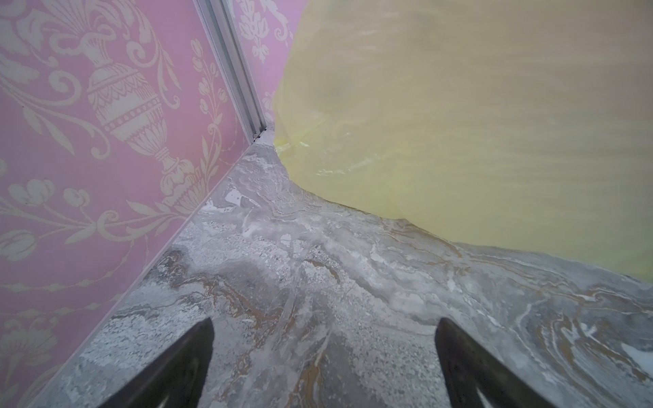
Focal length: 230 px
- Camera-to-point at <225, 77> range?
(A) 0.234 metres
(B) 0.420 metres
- (B) 0.420 metres
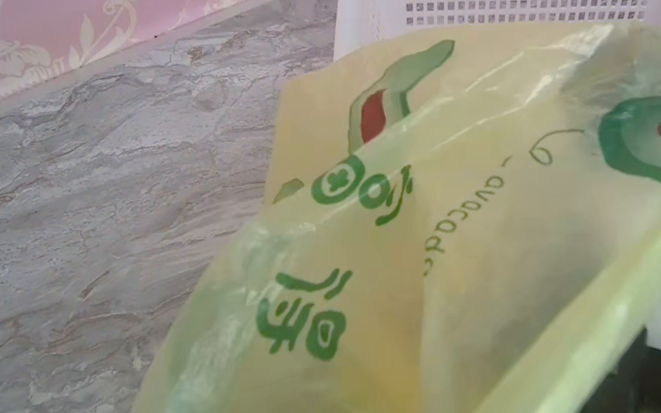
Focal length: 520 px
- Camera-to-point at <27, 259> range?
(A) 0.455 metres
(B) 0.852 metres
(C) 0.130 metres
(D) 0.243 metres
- (A) 0.455 metres
